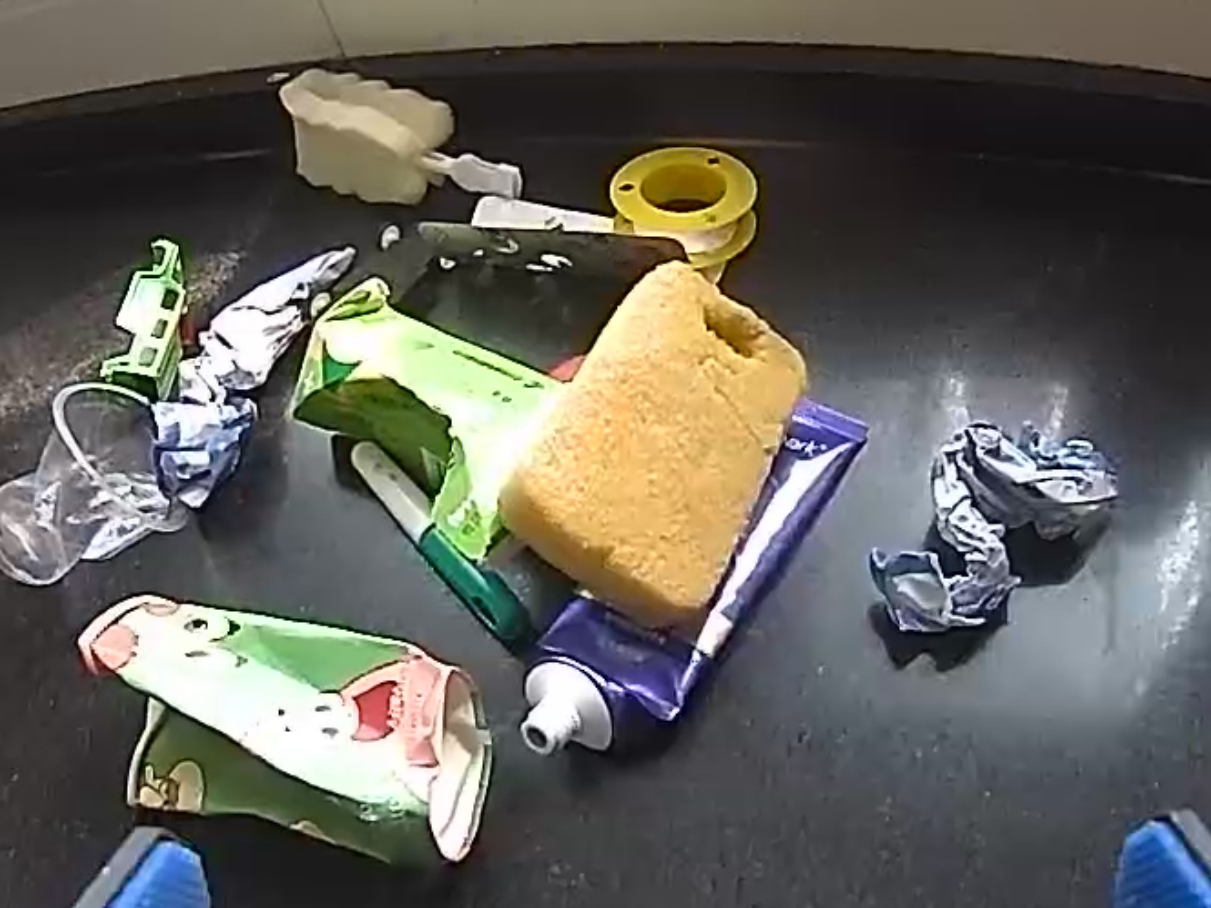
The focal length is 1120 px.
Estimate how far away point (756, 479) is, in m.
0.33
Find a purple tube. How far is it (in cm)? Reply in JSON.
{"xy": [603, 685], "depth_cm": 30.9}
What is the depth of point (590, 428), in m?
0.31
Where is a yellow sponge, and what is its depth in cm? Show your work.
Location: (634, 488)
Edge pixels: (571, 386), (754, 499)
Size in the image = √((754 - 571)² + (499 - 386)²) = 215 px
Actual size ≈ 6.2 cm
Distance = focal length · actual size / size in the image = 1120 · 6.2 / 215 = 32.3 cm
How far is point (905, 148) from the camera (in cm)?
44.1
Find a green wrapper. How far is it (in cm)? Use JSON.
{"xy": [432, 397], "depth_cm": 34.1}
